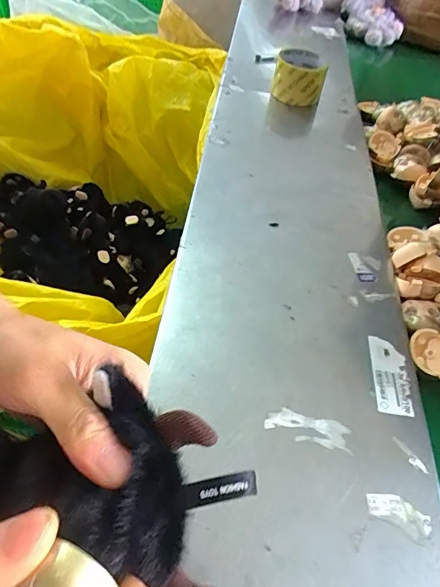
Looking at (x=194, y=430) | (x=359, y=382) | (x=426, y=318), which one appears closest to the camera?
(x=194, y=430)

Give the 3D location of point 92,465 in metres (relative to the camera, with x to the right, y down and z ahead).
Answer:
(-0.051, 0.069, 0.170)

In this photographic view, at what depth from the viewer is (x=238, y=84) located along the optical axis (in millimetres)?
745

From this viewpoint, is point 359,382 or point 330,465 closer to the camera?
point 330,465

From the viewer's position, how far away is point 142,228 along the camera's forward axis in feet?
2.992

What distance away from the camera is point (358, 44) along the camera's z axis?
0.982 metres

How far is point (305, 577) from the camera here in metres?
0.279

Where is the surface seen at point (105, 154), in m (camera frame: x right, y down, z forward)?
(-0.260, -0.316, 0.976)

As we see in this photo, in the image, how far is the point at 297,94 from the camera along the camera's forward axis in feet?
2.292

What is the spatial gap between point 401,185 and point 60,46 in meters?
0.706

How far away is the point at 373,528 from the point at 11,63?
0.985 meters

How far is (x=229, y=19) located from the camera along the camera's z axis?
1.229 m

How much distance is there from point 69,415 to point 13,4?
4.067 ft

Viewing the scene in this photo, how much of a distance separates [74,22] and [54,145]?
13.61 inches

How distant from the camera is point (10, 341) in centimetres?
20.1

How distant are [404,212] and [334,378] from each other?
317 millimetres

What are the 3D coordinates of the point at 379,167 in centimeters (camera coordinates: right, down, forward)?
(23.8, -18.9, 64.5)

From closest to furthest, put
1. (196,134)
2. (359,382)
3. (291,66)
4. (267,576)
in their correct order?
(267,576) → (359,382) → (291,66) → (196,134)

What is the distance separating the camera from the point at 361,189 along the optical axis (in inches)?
23.04

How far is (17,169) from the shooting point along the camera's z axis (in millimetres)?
836

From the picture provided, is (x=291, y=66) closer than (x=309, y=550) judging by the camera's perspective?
No

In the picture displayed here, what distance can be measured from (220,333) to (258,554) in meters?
0.182

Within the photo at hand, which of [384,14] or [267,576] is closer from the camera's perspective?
[267,576]
